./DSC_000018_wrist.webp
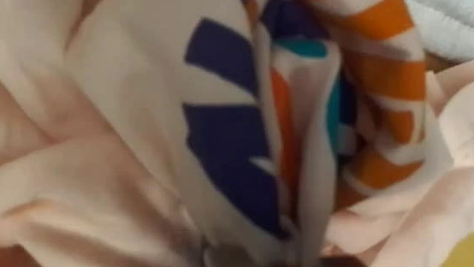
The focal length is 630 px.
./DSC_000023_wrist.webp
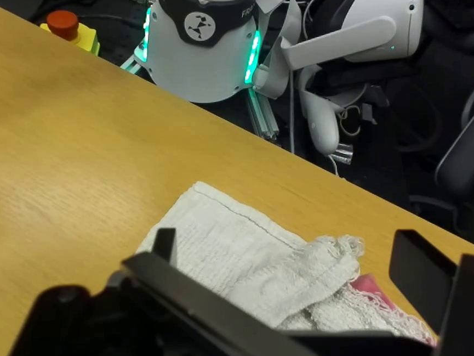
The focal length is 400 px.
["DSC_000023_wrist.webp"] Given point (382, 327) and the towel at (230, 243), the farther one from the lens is the towel at (230, 243).
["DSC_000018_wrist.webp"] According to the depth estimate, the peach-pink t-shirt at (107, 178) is 163 mm from the camera.
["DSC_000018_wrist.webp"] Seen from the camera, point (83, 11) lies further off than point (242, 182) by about 44 mm.
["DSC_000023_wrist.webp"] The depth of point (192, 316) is 88 mm.
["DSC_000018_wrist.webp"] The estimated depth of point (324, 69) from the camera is 145 mm.
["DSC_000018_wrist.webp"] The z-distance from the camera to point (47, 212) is 165 mm.
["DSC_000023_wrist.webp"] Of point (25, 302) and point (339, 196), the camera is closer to point (25, 302).
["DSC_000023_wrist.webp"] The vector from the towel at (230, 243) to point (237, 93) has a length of 295 mm.
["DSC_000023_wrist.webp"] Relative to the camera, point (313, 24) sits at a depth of 500 mm.
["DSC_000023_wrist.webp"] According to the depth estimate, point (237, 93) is 591 mm from the camera.
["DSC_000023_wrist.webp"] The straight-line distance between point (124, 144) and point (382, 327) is 283 mm.
